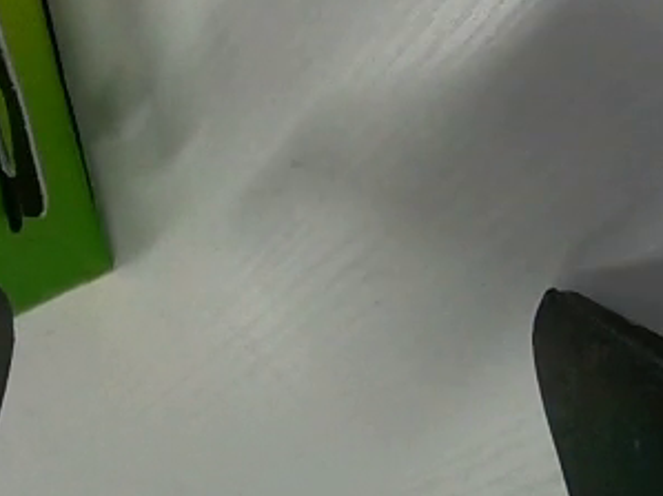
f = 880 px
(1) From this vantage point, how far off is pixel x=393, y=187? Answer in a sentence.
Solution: From the viewpoint of this photo, pixel x=393, y=187 is 164mm away.
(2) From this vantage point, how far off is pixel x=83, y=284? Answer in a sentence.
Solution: From the viewpoint of this photo, pixel x=83, y=284 is 203mm away.
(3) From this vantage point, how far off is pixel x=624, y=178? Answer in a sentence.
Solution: From the viewpoint of this photo, pixel x=624, y=178 is 142mm away.
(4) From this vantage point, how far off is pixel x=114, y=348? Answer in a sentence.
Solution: From the viewpoint of this photo, pixel x=114, y=348 is 220mm away.
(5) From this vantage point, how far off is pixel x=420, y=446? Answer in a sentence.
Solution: From the viewpoint of this photo, pixel x=420, y=446 is 181mm away.
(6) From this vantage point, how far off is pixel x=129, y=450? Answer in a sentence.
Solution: From the viewpoint of this photo, pixel x=129, y=450 is 230mm away.
